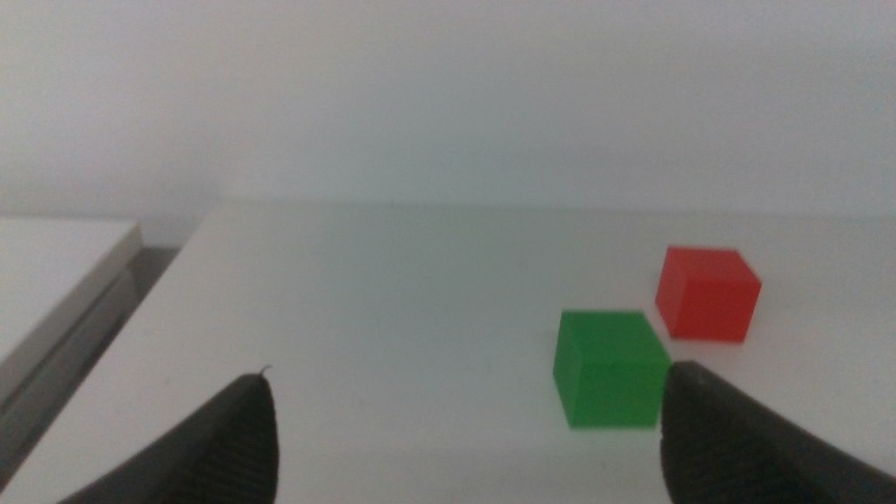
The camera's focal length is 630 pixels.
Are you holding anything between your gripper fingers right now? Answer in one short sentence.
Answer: No, there is nothing between my gripper fingers.
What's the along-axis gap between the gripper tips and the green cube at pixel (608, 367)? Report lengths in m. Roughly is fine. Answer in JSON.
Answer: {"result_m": 0.19}
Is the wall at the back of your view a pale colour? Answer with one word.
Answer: Yes
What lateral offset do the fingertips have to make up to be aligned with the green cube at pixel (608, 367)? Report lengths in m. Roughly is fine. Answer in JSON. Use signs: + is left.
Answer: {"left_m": -0.08}
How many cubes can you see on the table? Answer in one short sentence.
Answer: I can see two cubes on the table.
